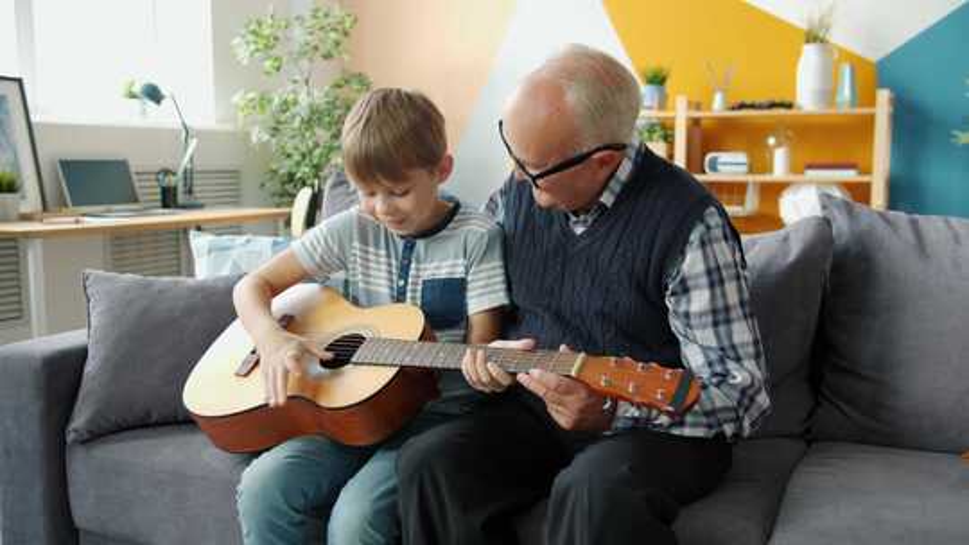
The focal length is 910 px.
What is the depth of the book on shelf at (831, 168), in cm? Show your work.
Edge pixels: (803, 169), (859, 169)
Actual size ≈ 27.9 cm
Apparent size = 859 − 803 = 56 px
Depth = focal length × actual size ÷ apparent size = 910 × 27.9 ÷ 56 = 453.4 cm
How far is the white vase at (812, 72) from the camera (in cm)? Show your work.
Edge pixels: (815, 42), (814, 110)
Actual size ≈ 33.3 cm
Apparent size = √((815 − 814)² + (110 − 42)²) = 68 px
Depth = focal length × actual size ÷ apparent size = 910 × 33.3 ÷ 68 = 445.6 cm
